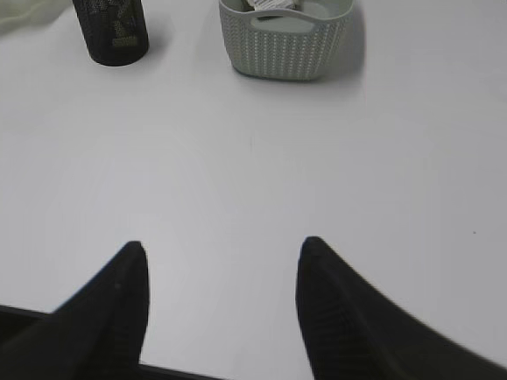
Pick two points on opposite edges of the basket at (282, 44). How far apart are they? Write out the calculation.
True span ≈ 13.1 cm
Edges: (223, 35), (342, 35)
Span in pixels = 342 − 223 = 119 px
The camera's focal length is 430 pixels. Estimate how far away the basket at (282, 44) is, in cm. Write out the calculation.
Distance from the camera = focal length × true span ÷ span in pixels = 430 × 13.1 ÷ 119 = 47.3 cm
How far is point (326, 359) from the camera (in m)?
0.10
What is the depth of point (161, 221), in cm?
40.1
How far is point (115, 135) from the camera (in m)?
0.47
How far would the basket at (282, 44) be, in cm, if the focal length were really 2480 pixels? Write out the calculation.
Distance from the camera = focal length × true span ÷ span in pixels = 2480 × 13.1 ÷ 119 = 273.0 cm
